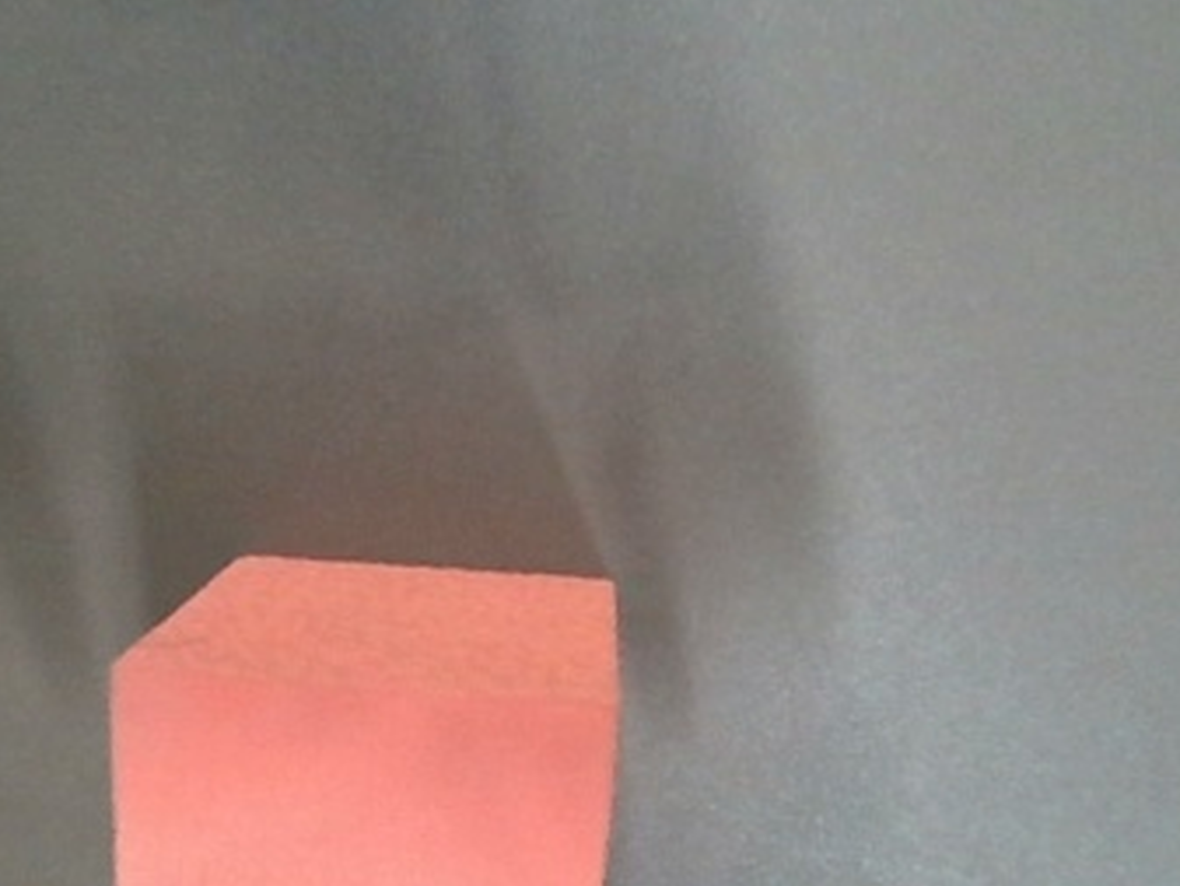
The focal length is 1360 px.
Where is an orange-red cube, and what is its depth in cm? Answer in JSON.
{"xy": [369, 866], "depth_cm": 16.3}
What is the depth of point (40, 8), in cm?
20.3
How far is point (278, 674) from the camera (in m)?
0.162
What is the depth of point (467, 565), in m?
0.215
